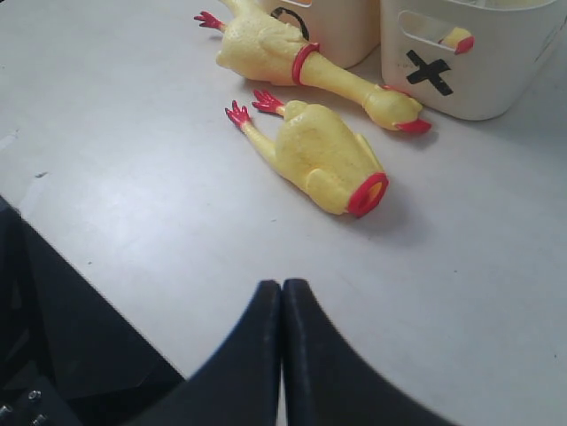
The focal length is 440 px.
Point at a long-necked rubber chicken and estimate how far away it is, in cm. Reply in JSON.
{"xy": [328, 160], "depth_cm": 41.6}
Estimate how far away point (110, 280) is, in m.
0.434
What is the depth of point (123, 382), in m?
0.548
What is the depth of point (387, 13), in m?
0.448
